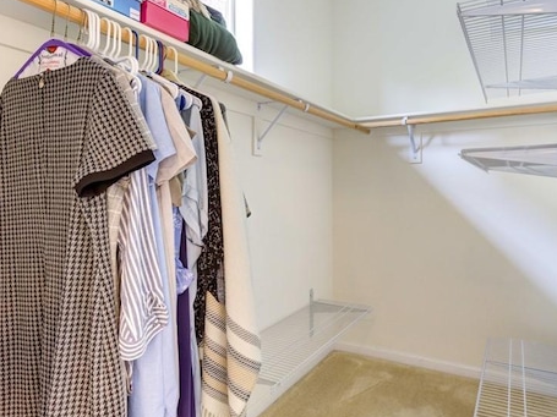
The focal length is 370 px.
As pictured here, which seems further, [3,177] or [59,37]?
[59,37]

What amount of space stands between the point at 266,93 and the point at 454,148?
127 cm

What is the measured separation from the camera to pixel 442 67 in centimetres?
213

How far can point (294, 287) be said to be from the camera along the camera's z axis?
2120 millimetres

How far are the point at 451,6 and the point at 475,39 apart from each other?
4.12ft

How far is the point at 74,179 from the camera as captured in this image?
0.75 meters

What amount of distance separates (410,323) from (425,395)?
17.5 inches

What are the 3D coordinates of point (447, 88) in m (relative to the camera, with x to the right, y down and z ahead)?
(1.01, -0.72, 2.12)

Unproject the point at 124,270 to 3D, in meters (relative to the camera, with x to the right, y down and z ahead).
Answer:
(-0.29, 0.12, 0.73)

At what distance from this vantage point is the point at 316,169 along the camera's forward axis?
2.32 meters

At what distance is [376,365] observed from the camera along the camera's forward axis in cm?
231

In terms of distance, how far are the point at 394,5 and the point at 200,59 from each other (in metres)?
1.69

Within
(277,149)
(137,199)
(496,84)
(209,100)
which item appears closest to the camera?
(137,199)

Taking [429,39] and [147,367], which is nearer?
[147,367]

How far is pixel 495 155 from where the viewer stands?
1016 millimetres

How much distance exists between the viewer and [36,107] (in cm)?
82

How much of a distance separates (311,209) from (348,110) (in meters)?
0.74

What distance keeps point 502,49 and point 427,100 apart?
105 centimetres

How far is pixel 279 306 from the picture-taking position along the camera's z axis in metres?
2.00

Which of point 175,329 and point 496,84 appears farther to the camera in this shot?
point 496,84

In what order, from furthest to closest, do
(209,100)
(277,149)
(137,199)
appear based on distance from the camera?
1. (277,149)
2. (209,100)
3. (137,199)

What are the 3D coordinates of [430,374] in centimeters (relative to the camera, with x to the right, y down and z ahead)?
(89, 97, 215)

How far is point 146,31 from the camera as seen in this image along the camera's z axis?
37.8 inches
